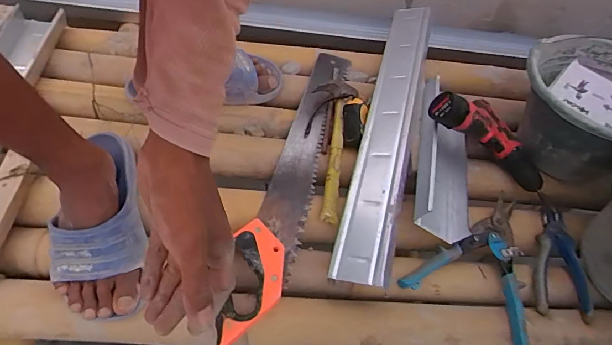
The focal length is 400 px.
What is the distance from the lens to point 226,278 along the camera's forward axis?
0.336m

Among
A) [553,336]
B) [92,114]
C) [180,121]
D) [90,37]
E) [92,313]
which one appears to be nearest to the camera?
[180,121]

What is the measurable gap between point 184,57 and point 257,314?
0.344m

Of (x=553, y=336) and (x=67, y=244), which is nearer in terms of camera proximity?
(x=67, y=244)

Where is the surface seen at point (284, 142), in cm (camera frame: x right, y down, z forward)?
(-3.7, -5.1, 68.5)

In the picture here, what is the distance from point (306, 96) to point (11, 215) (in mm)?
482

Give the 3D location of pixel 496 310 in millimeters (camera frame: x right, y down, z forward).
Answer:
(274, 198, 579)

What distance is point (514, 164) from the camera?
691mm

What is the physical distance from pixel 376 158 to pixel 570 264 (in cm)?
35.4

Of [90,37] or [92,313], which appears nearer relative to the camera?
[92,313]

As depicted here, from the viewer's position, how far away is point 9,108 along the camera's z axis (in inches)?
15.17

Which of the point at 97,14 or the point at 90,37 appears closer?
the point at 90,37

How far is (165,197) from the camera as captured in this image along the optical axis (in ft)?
0.947

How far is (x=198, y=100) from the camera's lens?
28.8 cm

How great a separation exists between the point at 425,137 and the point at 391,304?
266mm

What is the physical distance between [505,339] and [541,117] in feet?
1.164

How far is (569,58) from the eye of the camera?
739 mm

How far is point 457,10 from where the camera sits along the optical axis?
99.6 centimetres

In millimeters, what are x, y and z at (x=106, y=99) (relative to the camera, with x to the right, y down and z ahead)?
(-339, -125, 688)

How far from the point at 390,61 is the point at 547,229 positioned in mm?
398

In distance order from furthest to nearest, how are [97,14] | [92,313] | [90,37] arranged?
[97,14] > [90,37] > [92,313]

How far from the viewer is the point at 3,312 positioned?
513mm

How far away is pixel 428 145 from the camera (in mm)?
638
